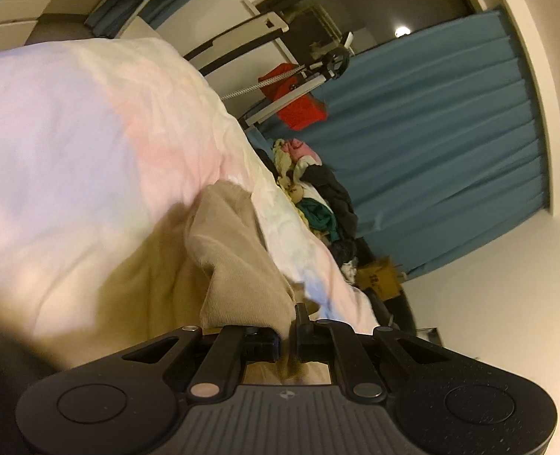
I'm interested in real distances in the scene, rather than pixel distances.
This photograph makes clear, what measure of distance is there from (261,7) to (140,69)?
1.516m

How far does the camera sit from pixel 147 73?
1.311 feet

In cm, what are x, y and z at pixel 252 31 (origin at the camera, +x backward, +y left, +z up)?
(-101.7, 13.1, 89.4)

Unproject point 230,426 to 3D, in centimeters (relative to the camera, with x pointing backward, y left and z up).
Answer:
(-4.7, 1.1, -4.2)

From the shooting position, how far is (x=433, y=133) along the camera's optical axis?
1.509 meters

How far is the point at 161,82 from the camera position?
42.3 cm

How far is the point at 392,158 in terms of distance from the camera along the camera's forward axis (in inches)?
64.64

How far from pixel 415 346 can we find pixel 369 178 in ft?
5.874

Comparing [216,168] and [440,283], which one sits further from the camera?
[440,283]

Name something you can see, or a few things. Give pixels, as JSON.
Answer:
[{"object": "beige ribbed knit garment", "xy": [237, 266]}]

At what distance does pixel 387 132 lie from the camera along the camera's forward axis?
1.558 meters

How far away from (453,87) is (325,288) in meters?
1.549

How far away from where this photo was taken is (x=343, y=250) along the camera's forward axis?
1.467m

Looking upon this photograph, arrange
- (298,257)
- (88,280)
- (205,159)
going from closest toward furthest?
(88,280) < (205,159) < (298,257)

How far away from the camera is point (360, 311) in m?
0.861

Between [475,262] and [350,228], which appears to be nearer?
[350,228]

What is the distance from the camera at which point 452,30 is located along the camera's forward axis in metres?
1.102

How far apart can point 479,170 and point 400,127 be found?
698 millimetres
